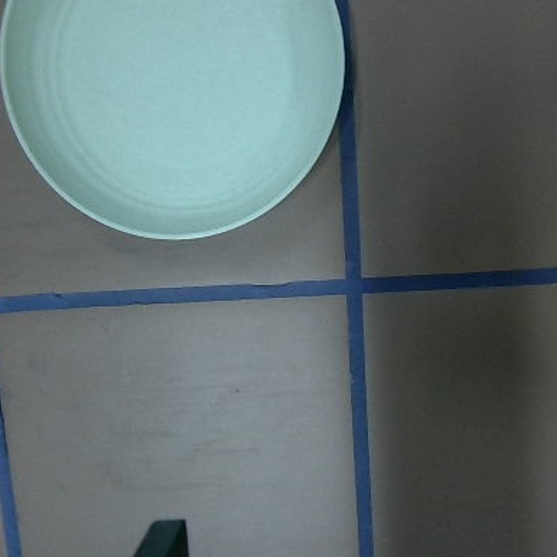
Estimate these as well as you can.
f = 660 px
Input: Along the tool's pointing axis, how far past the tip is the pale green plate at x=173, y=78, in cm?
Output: 26.1
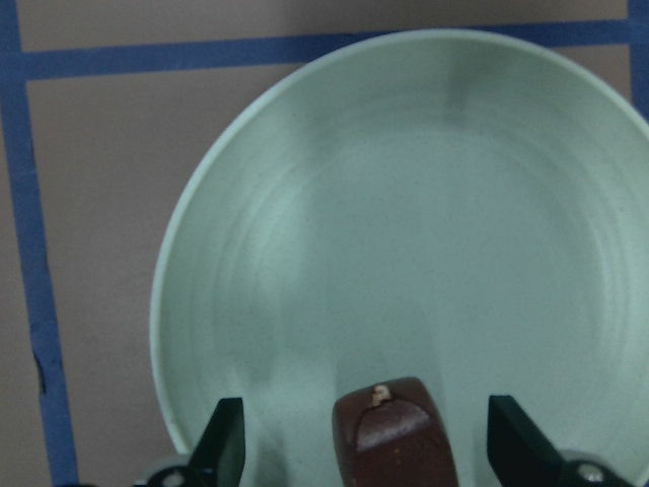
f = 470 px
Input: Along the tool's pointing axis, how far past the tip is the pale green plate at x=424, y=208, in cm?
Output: 2.8
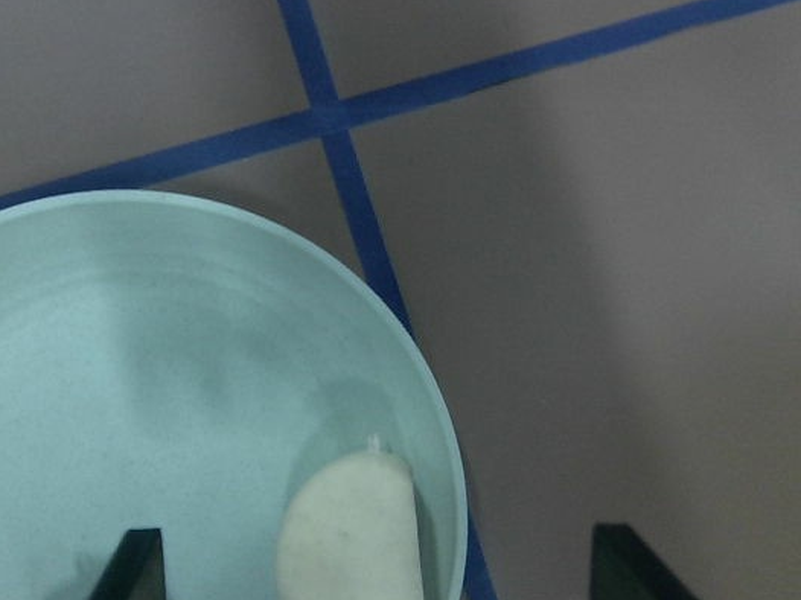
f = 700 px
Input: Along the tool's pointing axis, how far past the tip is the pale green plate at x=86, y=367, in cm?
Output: 6.4
